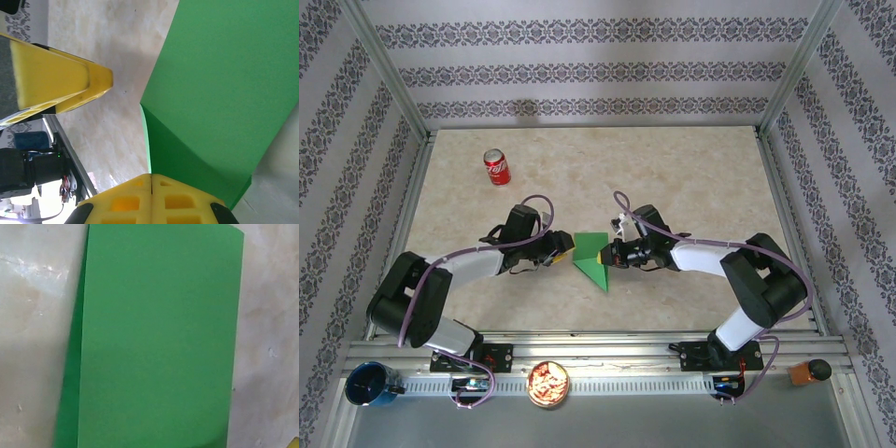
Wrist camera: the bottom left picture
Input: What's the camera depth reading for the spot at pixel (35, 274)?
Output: 112 millimetres
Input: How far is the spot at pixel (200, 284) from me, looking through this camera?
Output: 169 millimetres
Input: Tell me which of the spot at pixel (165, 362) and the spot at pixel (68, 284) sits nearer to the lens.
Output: the spot at pixel (68, 284)
